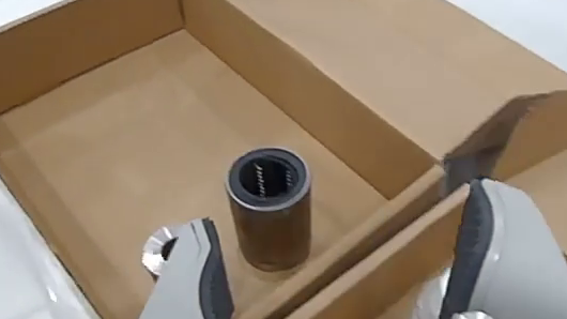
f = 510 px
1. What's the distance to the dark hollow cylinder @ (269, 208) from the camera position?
11.8 inches
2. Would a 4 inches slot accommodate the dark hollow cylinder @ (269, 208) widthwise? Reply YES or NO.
YES
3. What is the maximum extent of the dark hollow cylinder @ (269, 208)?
3.3 inches
